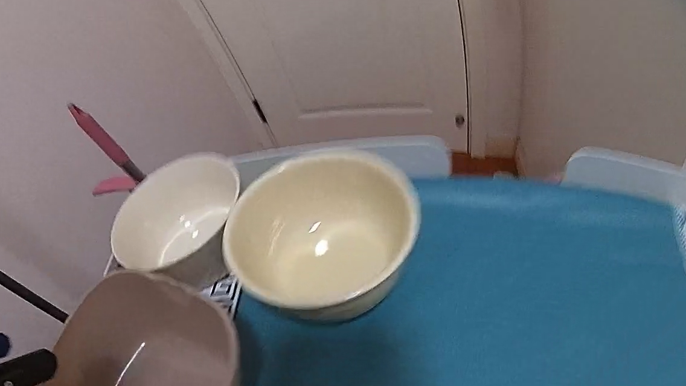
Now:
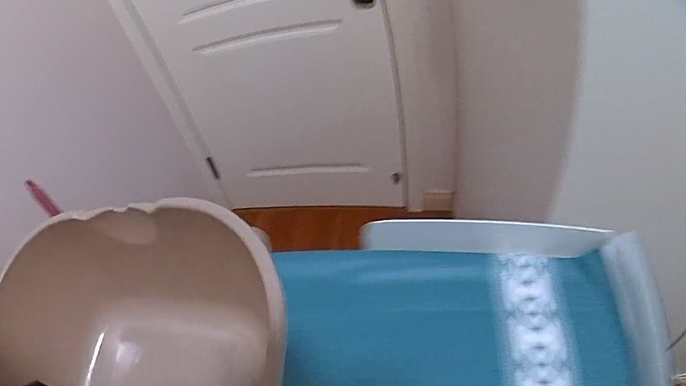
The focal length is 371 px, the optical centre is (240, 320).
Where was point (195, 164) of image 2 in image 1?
[240, 107]
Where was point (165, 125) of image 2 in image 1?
[205, 64]
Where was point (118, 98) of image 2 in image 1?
[154, 35]
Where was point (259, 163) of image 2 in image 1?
[311, 104]
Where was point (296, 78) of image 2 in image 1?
[353, 11]
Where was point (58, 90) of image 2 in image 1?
[85, 26]
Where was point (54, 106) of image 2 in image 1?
[82, 43]
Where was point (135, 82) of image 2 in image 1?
[170, 18]
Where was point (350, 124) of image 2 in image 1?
[412, 62]
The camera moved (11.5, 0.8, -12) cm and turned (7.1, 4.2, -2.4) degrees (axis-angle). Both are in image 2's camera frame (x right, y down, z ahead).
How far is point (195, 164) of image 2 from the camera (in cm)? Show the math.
Match in image 1: (240, 107)
Lens distortion: too large to triangulate
Depth by eye ≈ 135.7 cm
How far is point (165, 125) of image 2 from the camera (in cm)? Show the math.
Match in image 1: (205, 64)
Lens distortion: too large to triangulate
Depth by eye ≈ 115.6 cm
